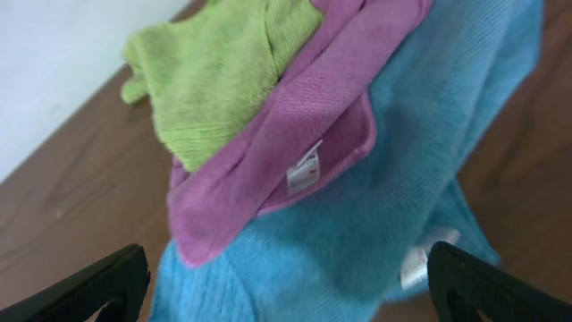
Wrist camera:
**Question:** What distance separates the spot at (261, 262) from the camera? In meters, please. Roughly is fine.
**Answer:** 0.17 m

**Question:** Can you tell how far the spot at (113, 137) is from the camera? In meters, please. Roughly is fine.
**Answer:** 0.32 m

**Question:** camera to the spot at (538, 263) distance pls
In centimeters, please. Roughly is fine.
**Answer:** 13 cm

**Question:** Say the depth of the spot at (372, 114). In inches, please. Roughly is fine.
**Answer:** 7 in

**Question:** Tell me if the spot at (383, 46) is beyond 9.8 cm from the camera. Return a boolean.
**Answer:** true

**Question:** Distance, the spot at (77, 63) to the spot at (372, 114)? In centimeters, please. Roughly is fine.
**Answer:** 36 cm

